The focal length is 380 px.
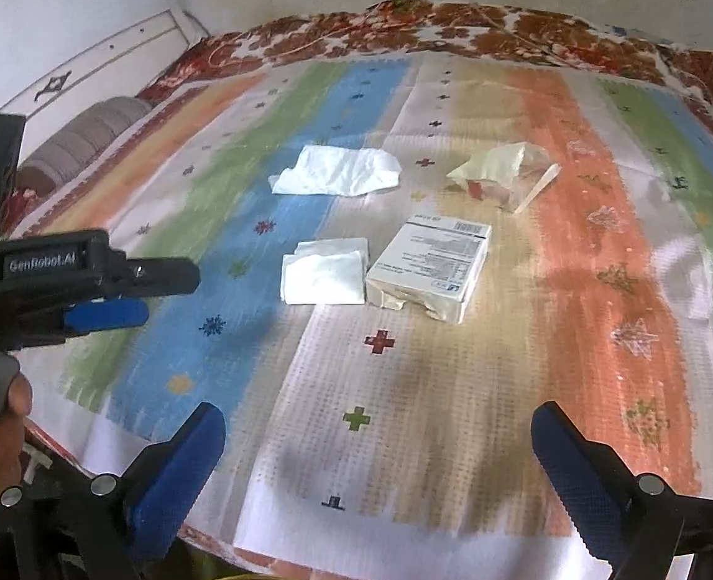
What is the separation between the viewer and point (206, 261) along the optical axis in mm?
357

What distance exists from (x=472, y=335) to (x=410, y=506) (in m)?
0.12

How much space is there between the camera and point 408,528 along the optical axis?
176 mm

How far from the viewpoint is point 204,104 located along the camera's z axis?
73.3cm

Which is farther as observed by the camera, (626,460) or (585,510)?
(626,460)

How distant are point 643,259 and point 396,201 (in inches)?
9.69

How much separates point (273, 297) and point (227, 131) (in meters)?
0.41

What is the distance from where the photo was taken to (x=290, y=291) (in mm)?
287

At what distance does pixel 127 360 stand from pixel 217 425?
232mm

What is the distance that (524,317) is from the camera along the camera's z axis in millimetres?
257

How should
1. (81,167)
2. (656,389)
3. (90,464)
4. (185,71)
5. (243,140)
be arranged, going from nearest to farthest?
(656,389)
(90,464)
(243,140)
(81,167)
(185,71)

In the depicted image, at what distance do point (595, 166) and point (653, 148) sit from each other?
0.536 ft

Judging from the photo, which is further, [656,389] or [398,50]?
[398,50]

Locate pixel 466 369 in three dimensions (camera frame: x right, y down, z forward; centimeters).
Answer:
(7.0, 5.1, 23.5)

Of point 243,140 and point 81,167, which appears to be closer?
point 243,140

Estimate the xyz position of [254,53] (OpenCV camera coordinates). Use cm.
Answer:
(-30.7, -69.4, 94.0)

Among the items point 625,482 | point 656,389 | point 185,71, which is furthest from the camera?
point 185,71

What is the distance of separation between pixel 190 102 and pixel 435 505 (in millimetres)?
942

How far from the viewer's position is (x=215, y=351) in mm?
281

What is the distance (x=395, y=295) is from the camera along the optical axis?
26.8cm

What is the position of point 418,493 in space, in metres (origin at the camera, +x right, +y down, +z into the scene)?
(0.033, 0.112, 0.187)

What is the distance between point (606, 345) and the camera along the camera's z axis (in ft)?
0.75

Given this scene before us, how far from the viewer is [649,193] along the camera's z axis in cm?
33.1
